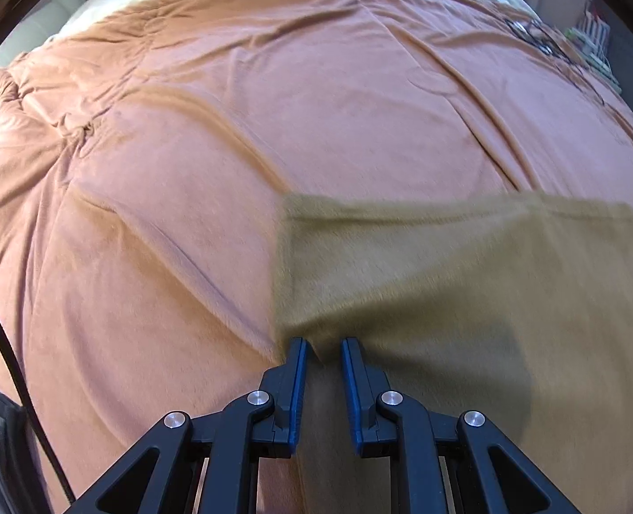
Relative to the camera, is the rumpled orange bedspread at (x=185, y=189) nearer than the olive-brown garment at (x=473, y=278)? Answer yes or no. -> No.
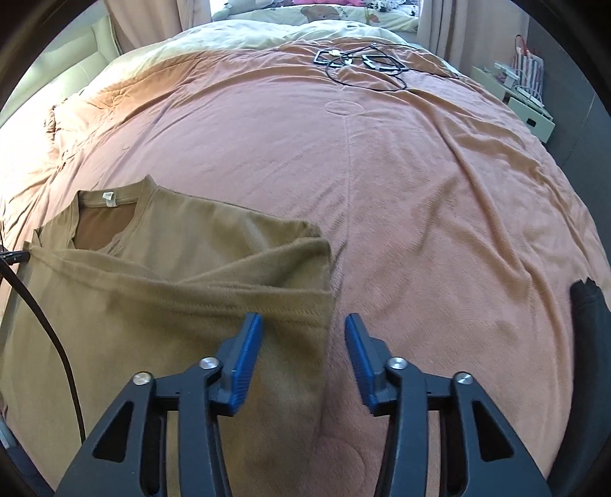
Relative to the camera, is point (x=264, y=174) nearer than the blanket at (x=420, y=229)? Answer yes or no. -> No.
